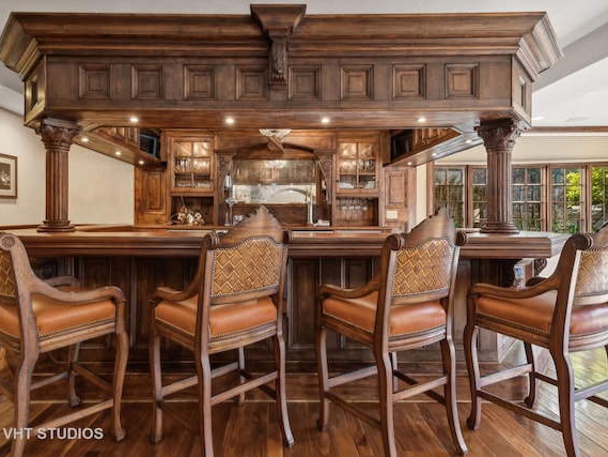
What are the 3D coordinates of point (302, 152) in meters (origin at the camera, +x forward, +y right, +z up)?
(6.14, -0.02, 1.33)

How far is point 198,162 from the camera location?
582cm

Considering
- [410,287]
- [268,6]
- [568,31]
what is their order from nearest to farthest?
[410,287]
[268,6]
[568,31]

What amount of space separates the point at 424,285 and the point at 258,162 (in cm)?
503

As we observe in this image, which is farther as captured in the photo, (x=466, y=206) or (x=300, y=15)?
(x=466, y=206)

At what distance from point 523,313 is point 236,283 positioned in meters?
1.34

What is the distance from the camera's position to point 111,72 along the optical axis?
2.38 meters

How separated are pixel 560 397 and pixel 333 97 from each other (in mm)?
2082

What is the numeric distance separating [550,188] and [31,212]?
855cm

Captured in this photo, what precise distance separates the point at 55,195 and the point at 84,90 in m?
0.80

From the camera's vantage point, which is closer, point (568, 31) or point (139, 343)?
point (139, 343)

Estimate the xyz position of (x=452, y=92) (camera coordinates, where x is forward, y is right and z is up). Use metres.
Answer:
(2.46, 1.03, 0.94)

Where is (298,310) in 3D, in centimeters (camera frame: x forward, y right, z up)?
(245, -4, -58)

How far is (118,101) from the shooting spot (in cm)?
239

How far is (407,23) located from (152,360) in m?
2.53

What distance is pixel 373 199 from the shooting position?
6.17m

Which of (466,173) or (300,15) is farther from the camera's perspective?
(466,173)

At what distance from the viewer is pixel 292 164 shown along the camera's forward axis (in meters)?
6.22

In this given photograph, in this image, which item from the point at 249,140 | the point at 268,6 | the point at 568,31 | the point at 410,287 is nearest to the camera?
the point at 410,287

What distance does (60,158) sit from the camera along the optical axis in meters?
2.58

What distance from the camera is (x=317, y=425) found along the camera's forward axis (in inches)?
74.1

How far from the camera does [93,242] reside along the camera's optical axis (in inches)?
80.0

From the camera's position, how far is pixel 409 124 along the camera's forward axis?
289cm
